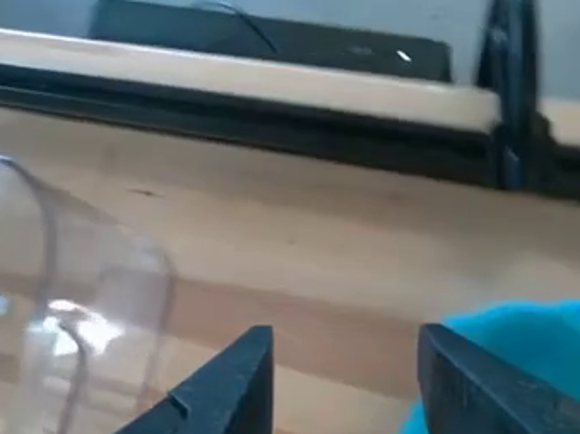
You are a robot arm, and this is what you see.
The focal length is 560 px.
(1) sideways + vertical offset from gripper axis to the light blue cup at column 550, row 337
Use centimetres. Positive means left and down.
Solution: -8.0, 4.4
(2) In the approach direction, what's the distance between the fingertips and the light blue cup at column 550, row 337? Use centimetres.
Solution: 8.2
